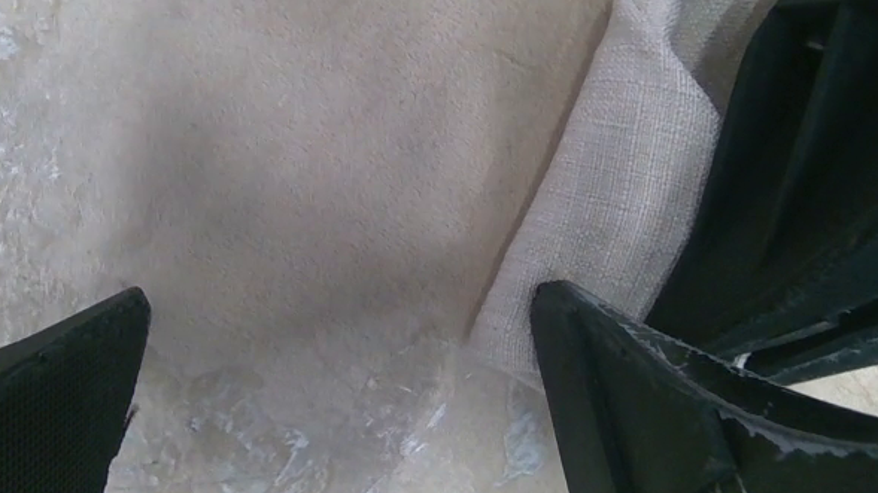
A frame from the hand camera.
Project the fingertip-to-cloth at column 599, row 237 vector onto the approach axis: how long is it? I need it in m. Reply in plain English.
In the gripper's forward direction, the gap from the tips to the cloth at column 599, row 237 measures 0.010 m.
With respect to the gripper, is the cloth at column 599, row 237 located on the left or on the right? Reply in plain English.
Relative to my fingers, the cloth at column 599, row 237 is on my right.
